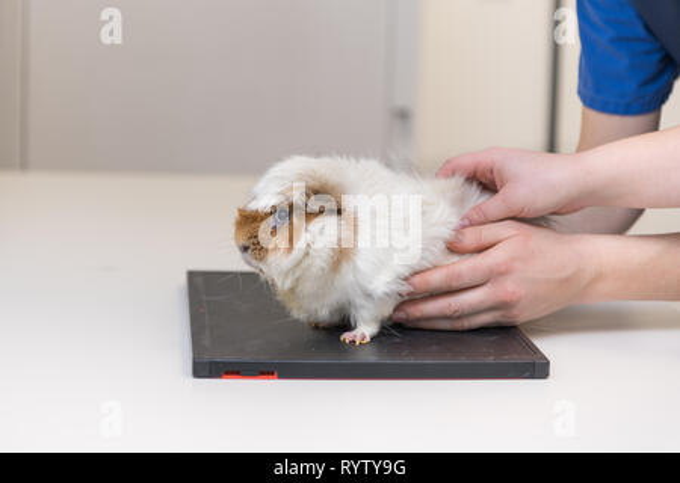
Work out how far the guinea pig at [349, 237] is from the camera's viewpoint. (Unit: m) Format: JSON
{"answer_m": 1.20}
From the camera, how far is the spot at pixel [615, 172] in m? Format: JSON
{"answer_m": 1.29}
Can you tell how far the black weighing scale at [321, 353] is from the camera in m? Format: JSON
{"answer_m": 1.19}
Tell me the distance from the camera to the spot at pixel [201, 370]. (Unit: m) Format: JSON
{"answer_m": 1.16}
From this vantage point, how far off is the spot at pixel [74, 335] in m? Format: JSON
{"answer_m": 1.28}
Find the distance between the spot at pixel [497, 317] and the camera. (Unit: m) Format: JSON
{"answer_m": 1.29}
